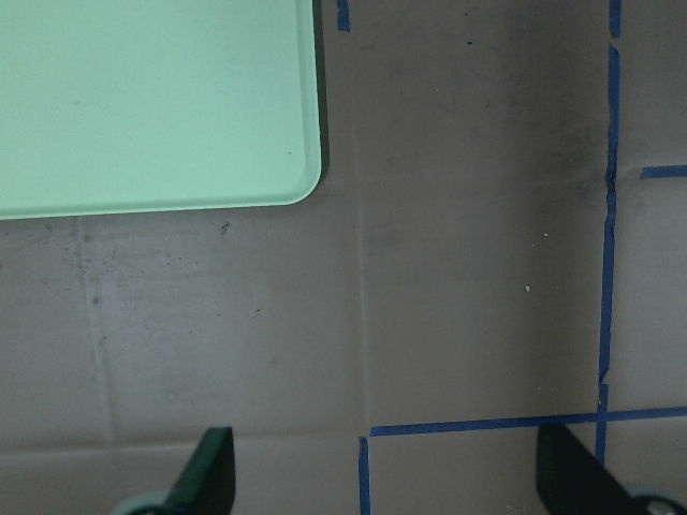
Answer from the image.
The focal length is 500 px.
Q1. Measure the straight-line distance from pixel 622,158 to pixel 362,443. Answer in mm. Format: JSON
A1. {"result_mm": 362}

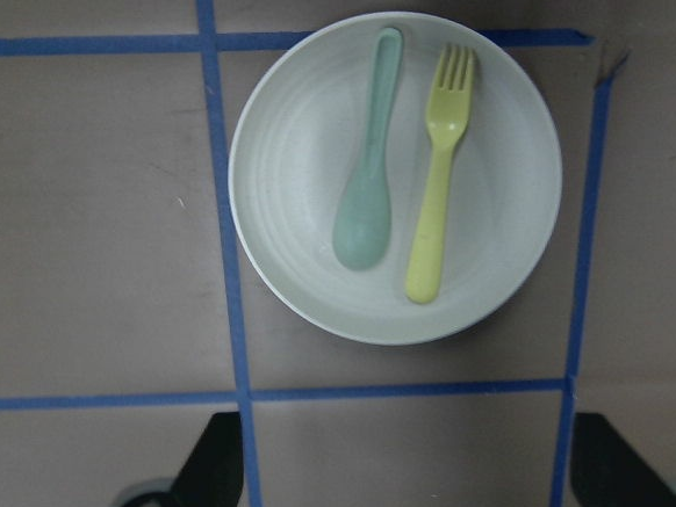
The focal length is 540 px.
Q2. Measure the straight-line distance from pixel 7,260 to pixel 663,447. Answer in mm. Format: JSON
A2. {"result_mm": 507}

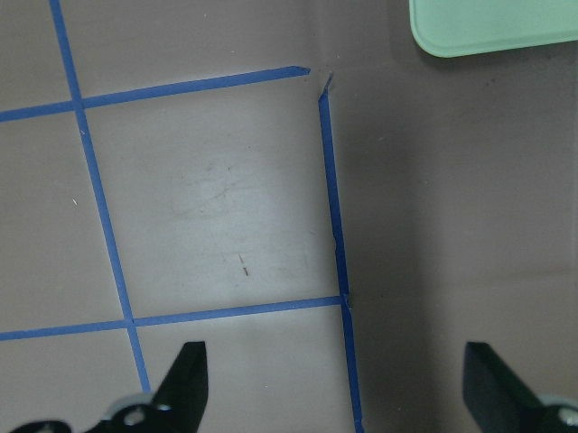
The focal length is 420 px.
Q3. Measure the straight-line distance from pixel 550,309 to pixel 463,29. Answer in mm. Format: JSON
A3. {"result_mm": 306}

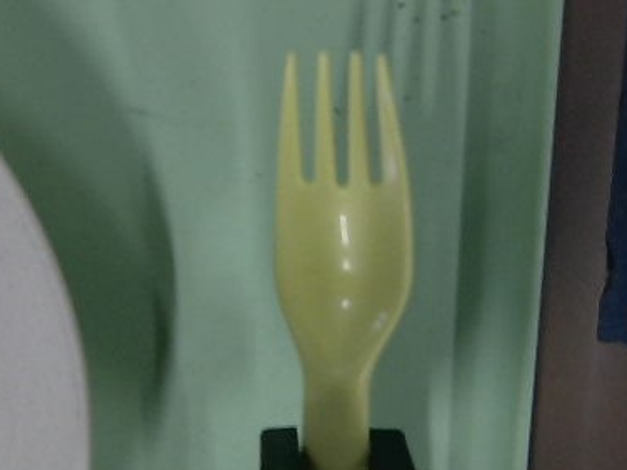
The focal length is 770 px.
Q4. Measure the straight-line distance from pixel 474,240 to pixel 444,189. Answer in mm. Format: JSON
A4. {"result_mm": 14}

